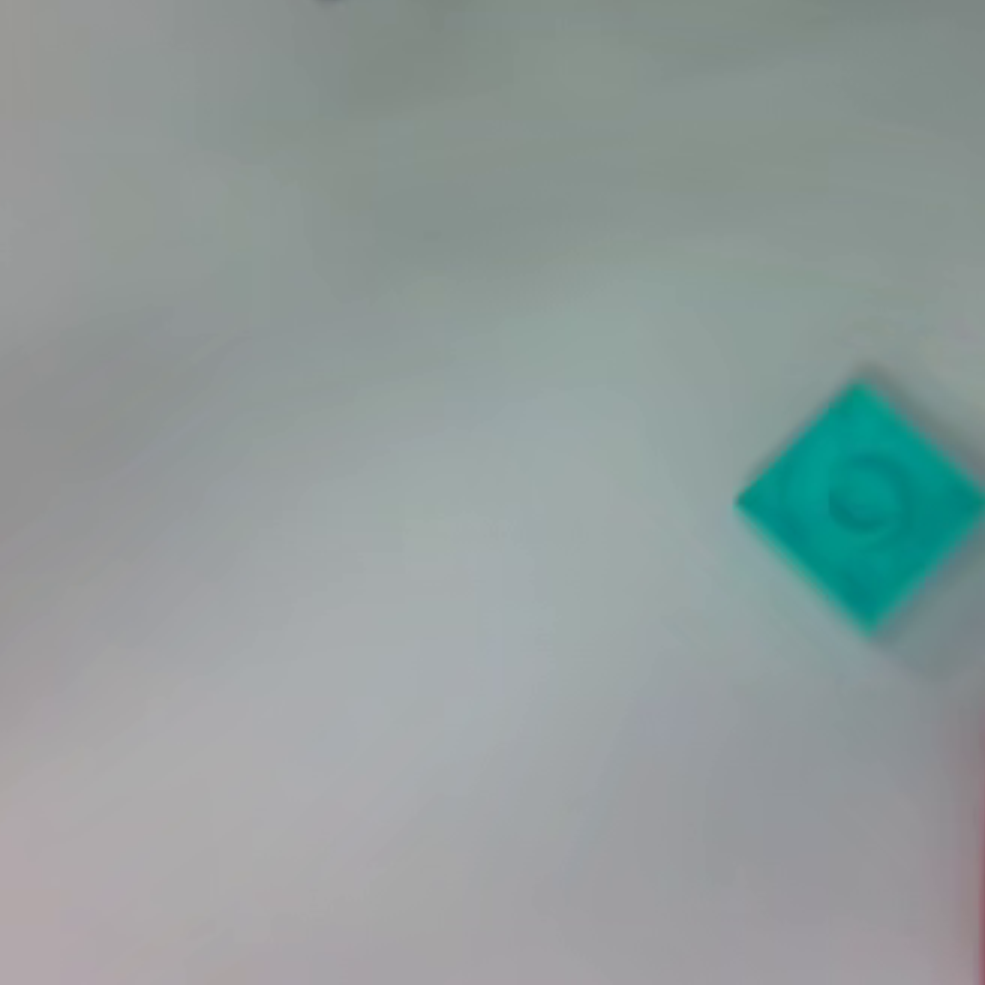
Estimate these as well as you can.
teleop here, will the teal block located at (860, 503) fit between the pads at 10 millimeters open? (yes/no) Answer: No.
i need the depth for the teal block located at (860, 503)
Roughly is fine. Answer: 314 millimeters.
